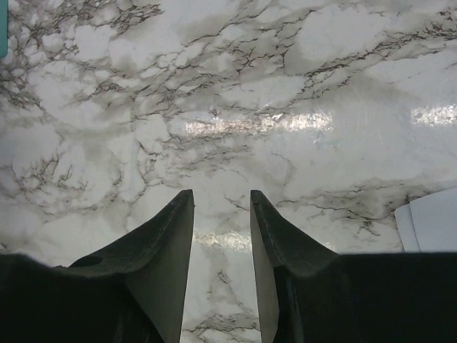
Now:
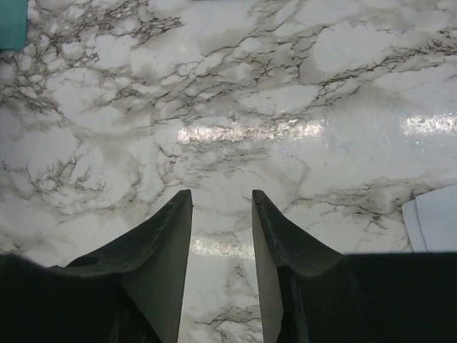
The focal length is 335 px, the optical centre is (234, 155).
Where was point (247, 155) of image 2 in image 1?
[229, 153]
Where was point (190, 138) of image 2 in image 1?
[171, 135]
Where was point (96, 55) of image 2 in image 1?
[76, 47]
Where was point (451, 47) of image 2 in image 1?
[453, 30]
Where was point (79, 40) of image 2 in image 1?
[59, 31]
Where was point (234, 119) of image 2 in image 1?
[215, 114]
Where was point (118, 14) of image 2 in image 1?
[97, 3]
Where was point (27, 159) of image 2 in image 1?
[12, 156]
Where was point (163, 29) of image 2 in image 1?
[142, 17]
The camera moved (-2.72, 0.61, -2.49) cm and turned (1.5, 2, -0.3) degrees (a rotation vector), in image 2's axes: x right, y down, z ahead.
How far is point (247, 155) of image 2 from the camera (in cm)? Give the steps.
Match in image 1: (229, 153)
Lens distortion: small
Corrected for the turn = (229, 153) rotated by (-1.5, -2, 0.3) degrees = (217, 162)
Parallax in x = 217 − 247 = -30 px
Pixels from centre = 217 − 234 = -17 px
Depth = (focal length × move right − pixels from centre × move ahead) / parallax = (335 × (-2.72) − (-17) × (-2.49)) / (-30) = (-911.2 − 42.33) / (-30) = -953.53 / (-30) = 31.8 cm
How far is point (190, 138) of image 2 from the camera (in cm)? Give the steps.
Match in image 1: (171, 135)
Lens distortion: small
Corrected for the turn = (171, 135) rotated by (-1.5, -2, 0.3) degrees = (159, 143)
Parallax in x = 159 − 190 = -31 px
Pixels from centre = 159 − 234 = -75 px
Depth = (focal length × move right − pixels from centre × move ahead) / parallax = (335 × (-2.72) − (-75) × (-2.49)) / (-31) = (-911.2 − 186.75) / (-31) = -1097.95 / (-31) = 35.4 cm
